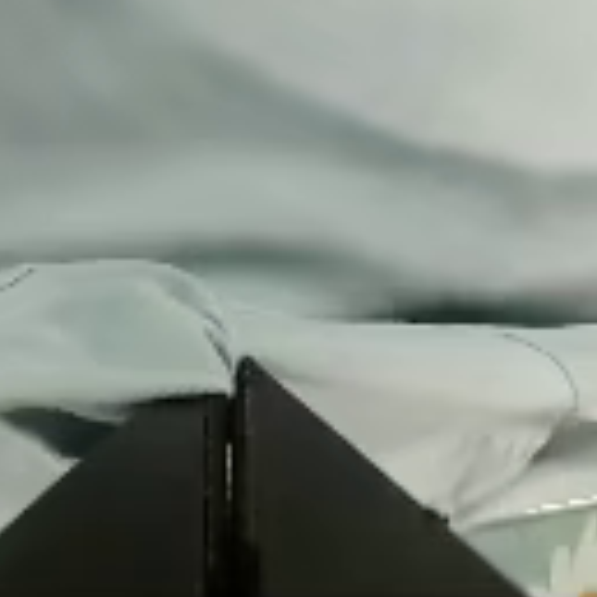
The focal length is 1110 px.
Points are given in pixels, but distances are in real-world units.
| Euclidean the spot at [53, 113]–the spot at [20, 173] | 1.5 cm |
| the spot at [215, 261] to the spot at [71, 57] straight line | 6.5 cm |
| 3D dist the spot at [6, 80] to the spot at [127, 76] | 2.9 cm |
